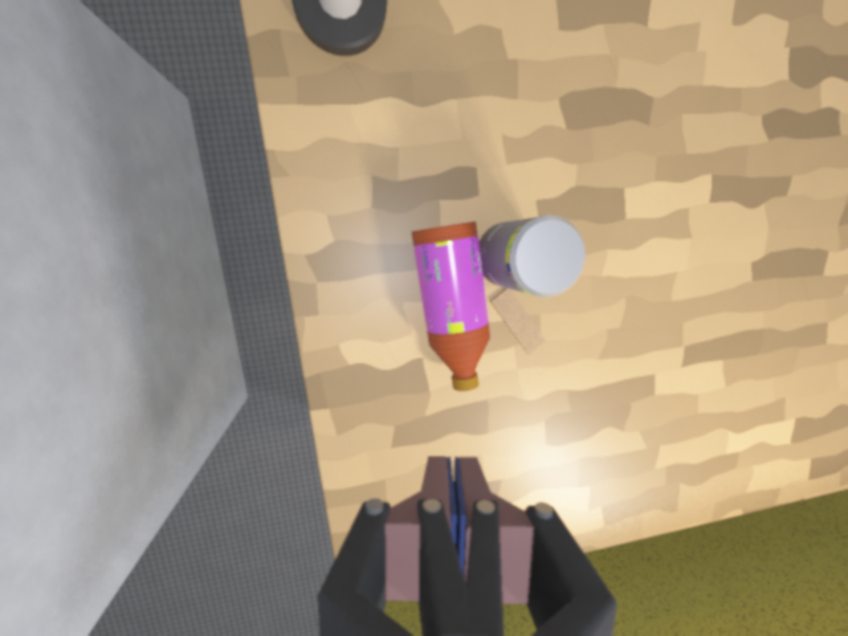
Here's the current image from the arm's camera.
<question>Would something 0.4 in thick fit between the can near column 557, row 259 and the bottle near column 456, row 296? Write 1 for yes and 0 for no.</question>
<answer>0</answer>
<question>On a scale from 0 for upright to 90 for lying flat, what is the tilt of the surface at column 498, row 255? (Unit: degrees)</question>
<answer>0°</answer>
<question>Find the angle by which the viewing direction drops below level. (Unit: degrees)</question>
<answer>76°</answer>
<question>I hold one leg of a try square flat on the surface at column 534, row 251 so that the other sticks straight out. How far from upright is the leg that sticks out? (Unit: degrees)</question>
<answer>0°</answer>
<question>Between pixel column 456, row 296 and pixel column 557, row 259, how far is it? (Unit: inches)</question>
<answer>3.9 in</answer>
